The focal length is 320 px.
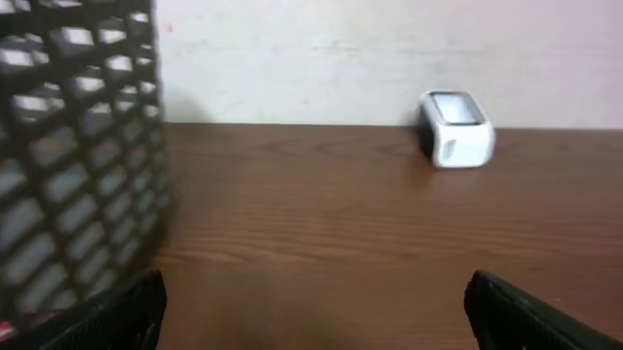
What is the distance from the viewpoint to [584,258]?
1.111 ft

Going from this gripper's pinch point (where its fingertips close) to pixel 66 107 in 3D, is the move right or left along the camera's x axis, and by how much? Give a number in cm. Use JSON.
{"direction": "left", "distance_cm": 13.8}

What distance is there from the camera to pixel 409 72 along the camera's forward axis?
57.5 cm

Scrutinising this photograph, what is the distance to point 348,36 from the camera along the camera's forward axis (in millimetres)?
538

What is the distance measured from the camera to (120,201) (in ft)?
0.787

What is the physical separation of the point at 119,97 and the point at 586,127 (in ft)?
2.733

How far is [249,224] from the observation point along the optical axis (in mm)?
366

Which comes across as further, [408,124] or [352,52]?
[408,124]

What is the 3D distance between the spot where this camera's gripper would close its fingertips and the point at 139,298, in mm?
48

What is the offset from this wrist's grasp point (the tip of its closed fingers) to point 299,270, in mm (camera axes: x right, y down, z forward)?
(-14, 60, 216)

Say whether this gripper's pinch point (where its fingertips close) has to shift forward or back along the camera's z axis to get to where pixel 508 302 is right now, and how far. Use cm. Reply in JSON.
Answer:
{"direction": "back", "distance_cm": 1.9}

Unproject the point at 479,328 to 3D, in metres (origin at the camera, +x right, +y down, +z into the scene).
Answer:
(0.047, 0.044, 0.089)

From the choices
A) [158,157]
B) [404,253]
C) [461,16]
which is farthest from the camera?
[461,16]

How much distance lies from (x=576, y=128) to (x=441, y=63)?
346 mm

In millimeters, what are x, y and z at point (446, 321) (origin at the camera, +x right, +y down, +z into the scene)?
(113, 125, 270)

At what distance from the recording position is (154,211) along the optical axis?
1.001ft

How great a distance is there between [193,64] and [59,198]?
43.3 centimetres

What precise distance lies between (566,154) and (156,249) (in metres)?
0.661

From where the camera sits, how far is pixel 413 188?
17.42 inches

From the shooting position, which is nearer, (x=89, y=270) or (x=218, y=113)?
(x=89, y=270)

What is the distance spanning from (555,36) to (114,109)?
2.269 ft

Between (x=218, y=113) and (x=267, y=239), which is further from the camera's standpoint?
(x=218, y=113)

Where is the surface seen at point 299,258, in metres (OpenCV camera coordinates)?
(-0.016, 0.085, 0.325)

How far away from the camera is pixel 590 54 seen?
22.71 inches

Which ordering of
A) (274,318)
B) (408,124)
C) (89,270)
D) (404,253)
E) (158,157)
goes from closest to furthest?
(89,270) < (274,318) < (158,157) < (404,253) < (408,124)

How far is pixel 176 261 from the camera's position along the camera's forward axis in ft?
1.031

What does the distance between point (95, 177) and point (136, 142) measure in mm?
56
